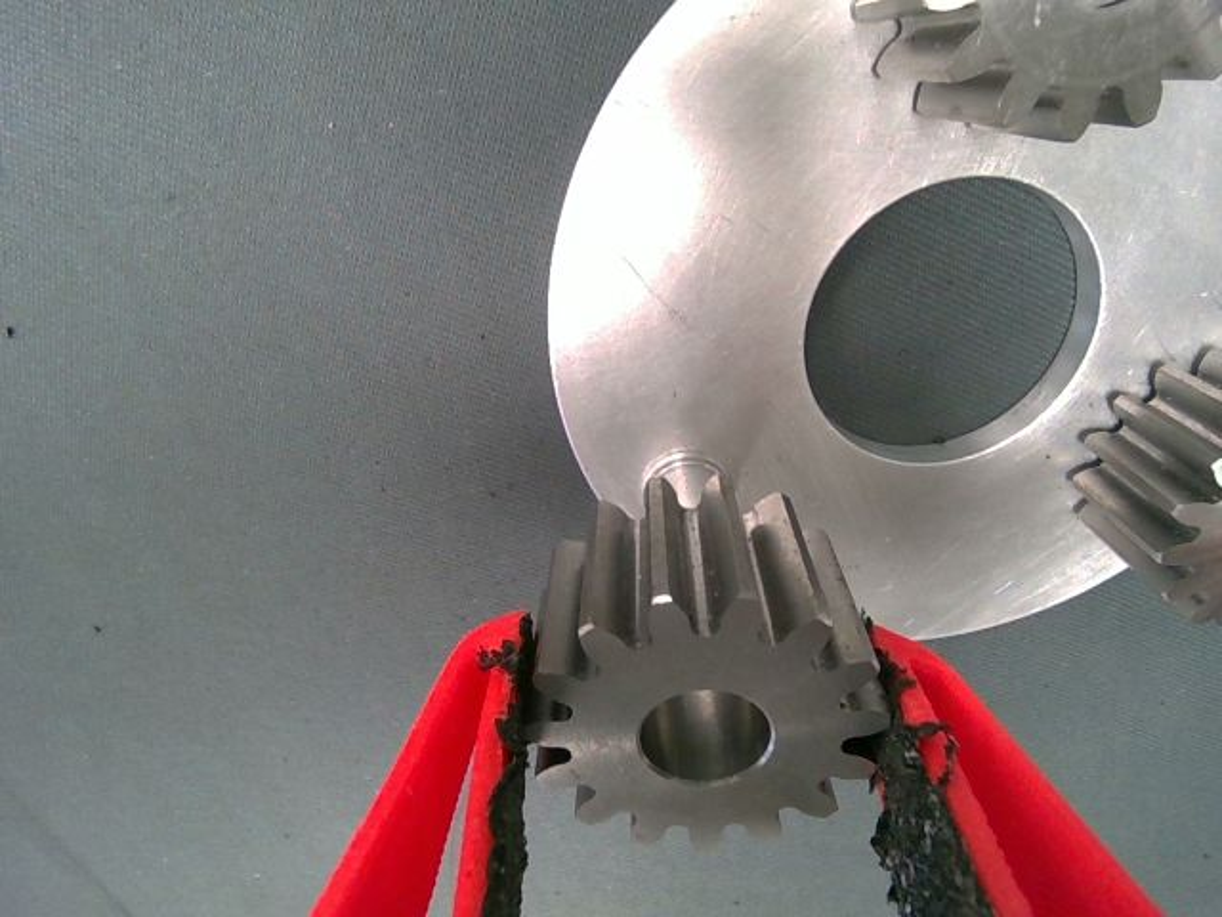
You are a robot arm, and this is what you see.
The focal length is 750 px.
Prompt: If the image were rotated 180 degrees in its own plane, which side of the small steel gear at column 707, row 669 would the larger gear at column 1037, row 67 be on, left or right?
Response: Left.

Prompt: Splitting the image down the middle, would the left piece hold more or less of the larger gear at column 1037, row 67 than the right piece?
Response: Less.

